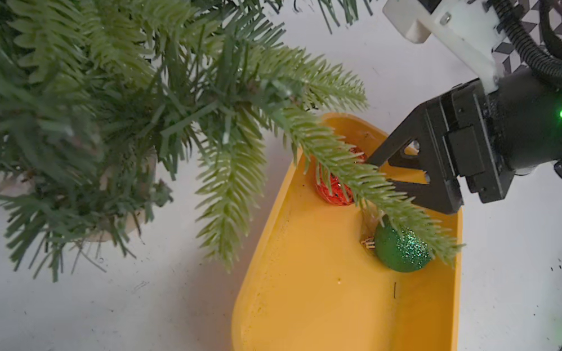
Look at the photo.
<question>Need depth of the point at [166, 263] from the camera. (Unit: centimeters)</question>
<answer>29.6</answer>
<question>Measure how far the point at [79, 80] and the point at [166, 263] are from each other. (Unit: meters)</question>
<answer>0.215</answer>
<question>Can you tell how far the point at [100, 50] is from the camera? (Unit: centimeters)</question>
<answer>11.2</answer>
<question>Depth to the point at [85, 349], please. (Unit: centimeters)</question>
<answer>25.1</answer>
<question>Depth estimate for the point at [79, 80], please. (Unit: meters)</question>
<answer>0.103</answer>
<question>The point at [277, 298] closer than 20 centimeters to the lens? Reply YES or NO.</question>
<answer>NO</answer>
